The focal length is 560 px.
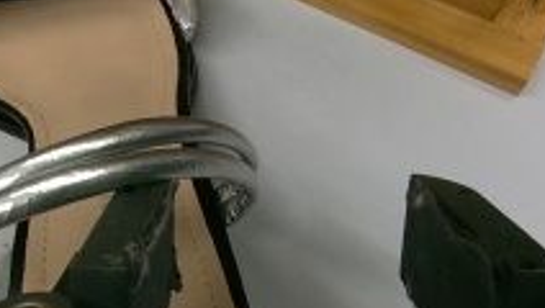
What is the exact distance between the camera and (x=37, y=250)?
0.125m

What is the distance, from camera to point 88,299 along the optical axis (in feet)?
0.224

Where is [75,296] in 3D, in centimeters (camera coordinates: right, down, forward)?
(-2.5, 1.8, 6.8)

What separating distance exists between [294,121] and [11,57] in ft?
0.340

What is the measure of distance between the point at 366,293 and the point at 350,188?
0.036 meters

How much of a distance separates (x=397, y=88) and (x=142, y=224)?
0.500 ft

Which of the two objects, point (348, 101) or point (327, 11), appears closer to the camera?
point (348, 101)

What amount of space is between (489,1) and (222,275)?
0.171 meters

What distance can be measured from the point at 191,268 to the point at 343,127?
9.7cm

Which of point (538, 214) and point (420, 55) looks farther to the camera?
point (420, 55)

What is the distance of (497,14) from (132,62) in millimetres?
141

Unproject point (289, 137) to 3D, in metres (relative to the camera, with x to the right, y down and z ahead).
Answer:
(0.006, -0.006, 0.200)

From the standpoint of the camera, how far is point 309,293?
170 mm

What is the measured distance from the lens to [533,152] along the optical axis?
199 millimetres

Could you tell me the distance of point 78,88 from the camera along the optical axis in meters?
0.184

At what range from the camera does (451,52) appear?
8.44 inches

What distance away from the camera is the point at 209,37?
0.223 m

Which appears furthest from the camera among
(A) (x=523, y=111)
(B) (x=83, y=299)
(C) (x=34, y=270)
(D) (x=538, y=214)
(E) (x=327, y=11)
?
(E) (x=327, y=11)

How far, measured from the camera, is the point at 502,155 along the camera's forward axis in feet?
0.652

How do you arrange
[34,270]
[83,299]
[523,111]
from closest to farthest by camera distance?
1. [83,299]
2. [34,270]
3. [523,111]

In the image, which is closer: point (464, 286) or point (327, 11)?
point (464, 286)

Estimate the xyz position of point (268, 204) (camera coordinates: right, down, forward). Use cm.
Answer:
(-0.2, 1.7, 18.6)

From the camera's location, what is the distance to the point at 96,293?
6.8cm
